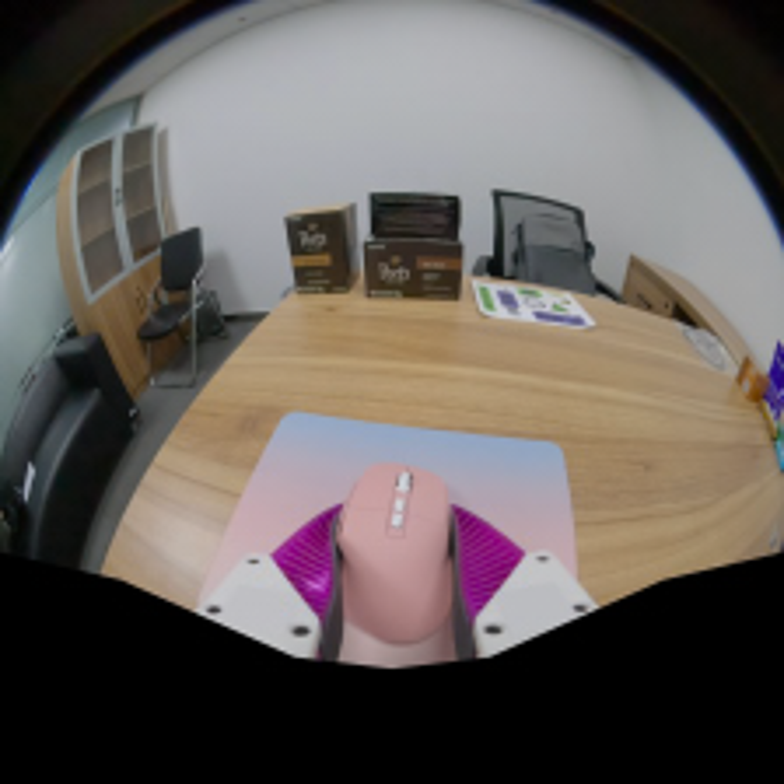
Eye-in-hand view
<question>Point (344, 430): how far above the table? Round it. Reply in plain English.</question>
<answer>It's 0 centimetres up.</answer>
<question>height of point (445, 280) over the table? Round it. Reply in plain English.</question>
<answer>It's 4 centimetres up.</answer>
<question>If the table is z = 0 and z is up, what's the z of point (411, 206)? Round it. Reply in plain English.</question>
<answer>Its height is 15 centimetres.</answer>
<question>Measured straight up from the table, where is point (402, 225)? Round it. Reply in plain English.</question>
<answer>Its height is 12 centimetres.</answer>
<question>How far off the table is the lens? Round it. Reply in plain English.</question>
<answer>The camera is at 21 centimetres.</answer>
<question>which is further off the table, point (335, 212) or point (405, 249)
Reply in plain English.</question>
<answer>It's point (335, 212).</answer>
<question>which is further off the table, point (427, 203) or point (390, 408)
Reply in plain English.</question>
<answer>Point (427, 203) is higher.</answer>
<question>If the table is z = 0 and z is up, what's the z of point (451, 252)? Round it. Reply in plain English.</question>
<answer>Its height is 8 centimetres.</answer>
